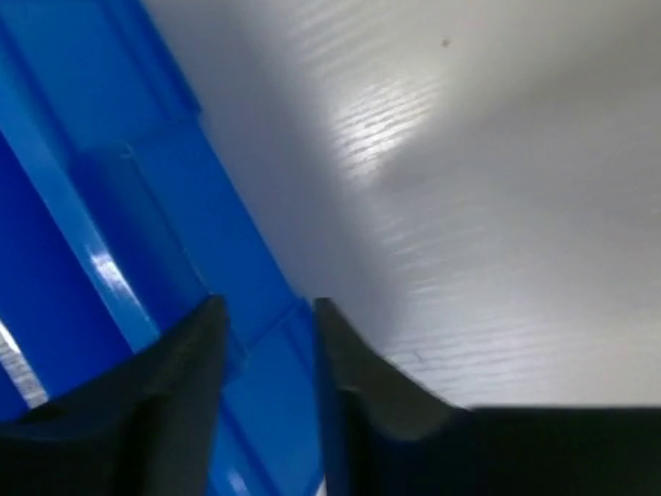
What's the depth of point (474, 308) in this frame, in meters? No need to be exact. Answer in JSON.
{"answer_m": 0.20}
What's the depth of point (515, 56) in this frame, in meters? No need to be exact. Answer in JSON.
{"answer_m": 0.17}
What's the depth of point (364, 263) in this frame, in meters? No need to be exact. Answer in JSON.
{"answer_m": 0.21}
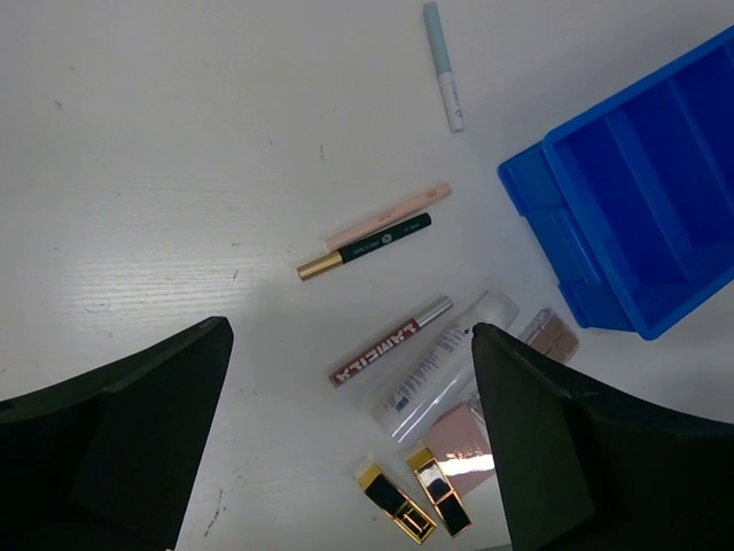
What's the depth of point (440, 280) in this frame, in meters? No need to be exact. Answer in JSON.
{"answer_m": 0.43}
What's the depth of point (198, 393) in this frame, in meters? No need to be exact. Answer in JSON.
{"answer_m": 0.12}
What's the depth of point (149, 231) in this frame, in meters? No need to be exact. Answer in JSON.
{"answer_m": 0.37}
